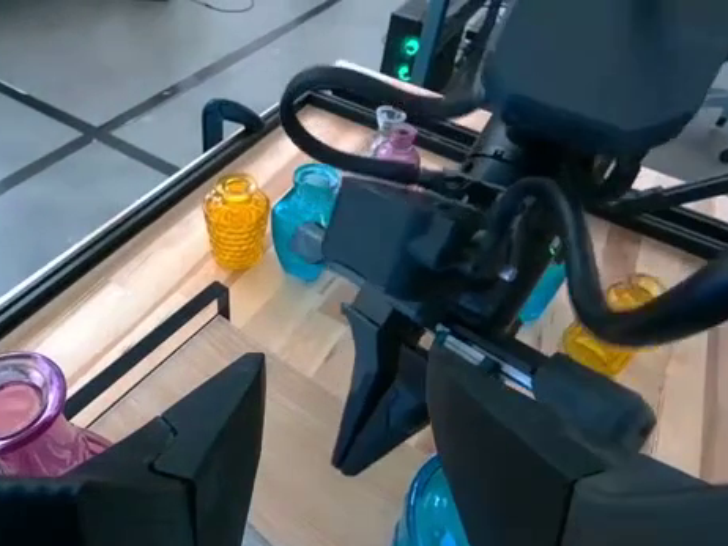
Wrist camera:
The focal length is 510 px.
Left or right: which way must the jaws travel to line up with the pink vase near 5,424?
left

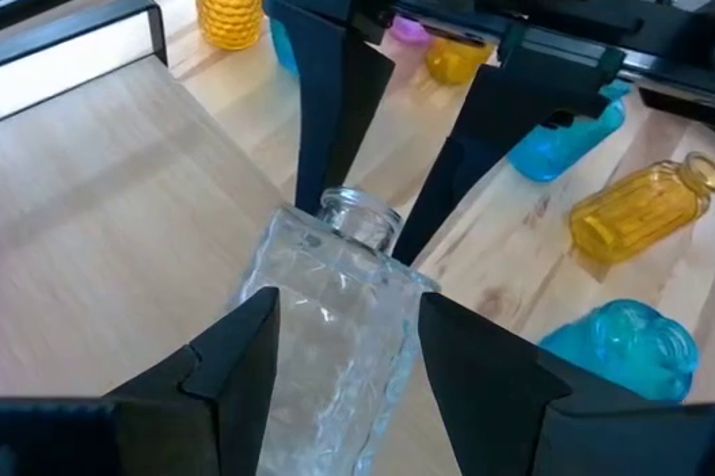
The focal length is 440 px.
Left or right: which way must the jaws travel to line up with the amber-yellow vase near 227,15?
left

